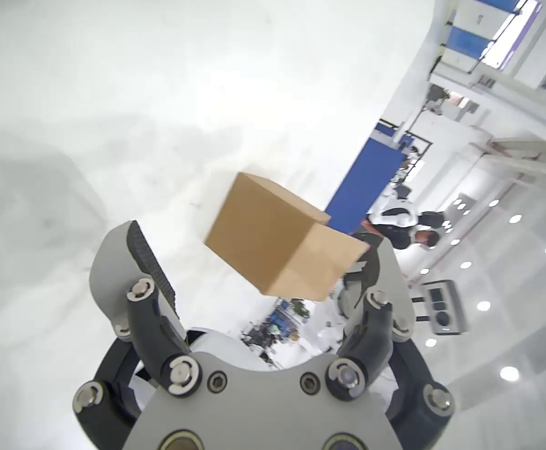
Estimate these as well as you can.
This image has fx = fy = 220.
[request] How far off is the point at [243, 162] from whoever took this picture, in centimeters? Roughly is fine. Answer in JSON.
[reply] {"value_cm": 19}
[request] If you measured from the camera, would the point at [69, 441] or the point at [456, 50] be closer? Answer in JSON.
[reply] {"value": "point at [69, 441]"}
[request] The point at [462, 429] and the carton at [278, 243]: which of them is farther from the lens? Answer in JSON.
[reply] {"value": "point at [462, 429]"}
